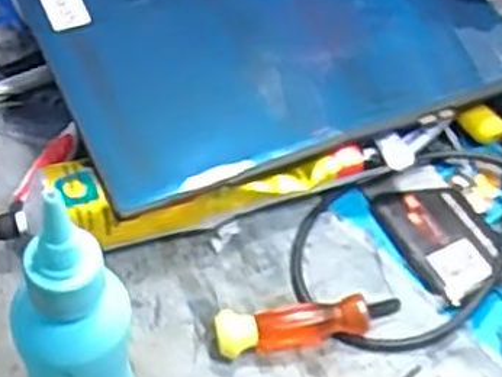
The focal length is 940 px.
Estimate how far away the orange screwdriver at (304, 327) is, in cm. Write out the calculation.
Opposite edges: (212, 332), (398, 310)
Real size across the view ≈ 6.8 cm
Size in the image = √((398 − 212)² + (332 − 310)²) = 187 px
Distance from the camera = focal length × real size / size in the image = 940 × 6.8 / 187 = 34.2 cm
